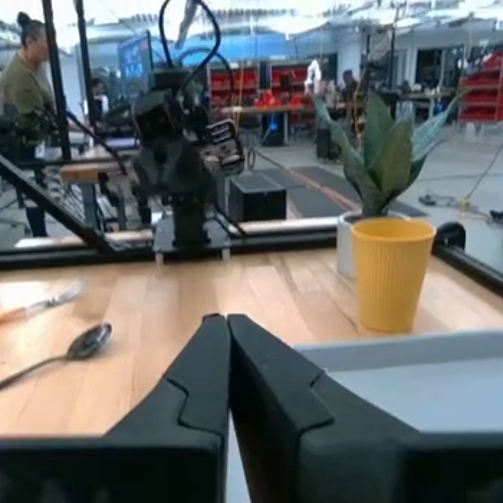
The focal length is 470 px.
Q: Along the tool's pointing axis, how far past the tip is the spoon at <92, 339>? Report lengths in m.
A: 0.353 m
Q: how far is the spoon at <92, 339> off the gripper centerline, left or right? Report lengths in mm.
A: 116 mm to the left
